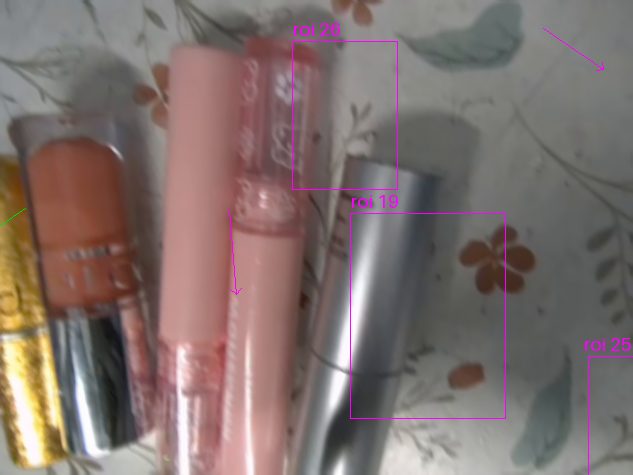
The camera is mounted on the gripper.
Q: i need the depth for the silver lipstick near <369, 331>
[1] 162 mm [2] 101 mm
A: 2
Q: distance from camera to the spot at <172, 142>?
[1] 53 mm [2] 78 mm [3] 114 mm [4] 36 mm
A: 3
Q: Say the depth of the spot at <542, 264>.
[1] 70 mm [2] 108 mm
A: 2
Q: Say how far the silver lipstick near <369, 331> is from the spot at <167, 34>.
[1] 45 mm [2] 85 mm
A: 2
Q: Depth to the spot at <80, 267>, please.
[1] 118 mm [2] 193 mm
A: 1
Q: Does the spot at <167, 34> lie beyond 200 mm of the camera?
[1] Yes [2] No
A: 2
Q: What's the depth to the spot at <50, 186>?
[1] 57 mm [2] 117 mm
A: 2
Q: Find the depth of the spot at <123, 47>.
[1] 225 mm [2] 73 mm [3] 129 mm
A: 3
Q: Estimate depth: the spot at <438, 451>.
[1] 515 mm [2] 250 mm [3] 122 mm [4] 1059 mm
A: 3
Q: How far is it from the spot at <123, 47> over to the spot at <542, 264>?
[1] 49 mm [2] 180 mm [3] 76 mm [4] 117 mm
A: 4
